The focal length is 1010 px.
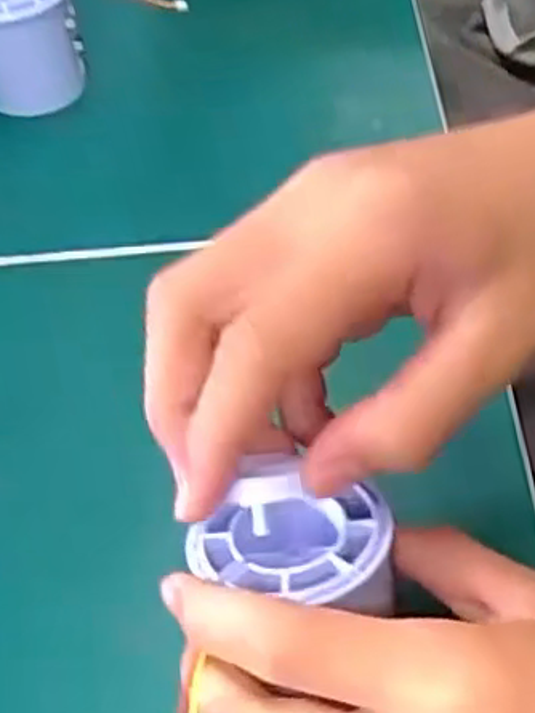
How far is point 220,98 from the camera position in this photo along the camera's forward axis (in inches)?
22.02

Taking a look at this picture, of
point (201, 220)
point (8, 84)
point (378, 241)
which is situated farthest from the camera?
point (201, 220)

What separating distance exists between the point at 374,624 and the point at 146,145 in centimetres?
40.3

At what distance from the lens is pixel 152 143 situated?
0.577 meters

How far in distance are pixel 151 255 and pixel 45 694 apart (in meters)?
0.197

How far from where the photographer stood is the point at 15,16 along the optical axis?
0.498 meters

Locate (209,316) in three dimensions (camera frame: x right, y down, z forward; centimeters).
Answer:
(-1.4, -1.0, 25.7)

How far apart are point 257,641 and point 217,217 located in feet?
1.347

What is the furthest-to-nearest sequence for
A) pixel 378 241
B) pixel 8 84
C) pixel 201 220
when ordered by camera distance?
pixel 201 220
pixel 8 84
pixel 378 241

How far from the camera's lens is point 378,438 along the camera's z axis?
24.5cm

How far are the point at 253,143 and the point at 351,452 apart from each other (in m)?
0.367

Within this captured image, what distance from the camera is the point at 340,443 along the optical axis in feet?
0.808

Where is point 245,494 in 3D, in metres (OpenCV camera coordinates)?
(-0.005, 0.034, 0.247)

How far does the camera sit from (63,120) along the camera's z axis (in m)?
0.568

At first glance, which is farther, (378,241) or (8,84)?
(8,84)

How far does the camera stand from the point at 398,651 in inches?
8.79

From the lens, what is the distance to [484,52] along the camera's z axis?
916 mm

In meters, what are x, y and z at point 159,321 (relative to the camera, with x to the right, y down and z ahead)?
(-0.027, -0.008, 0.260)

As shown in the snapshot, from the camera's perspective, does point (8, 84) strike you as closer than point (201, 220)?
Yes

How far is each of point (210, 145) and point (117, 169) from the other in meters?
0.055

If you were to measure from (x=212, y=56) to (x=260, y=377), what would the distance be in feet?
1.189

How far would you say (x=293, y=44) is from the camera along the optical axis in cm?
56.2
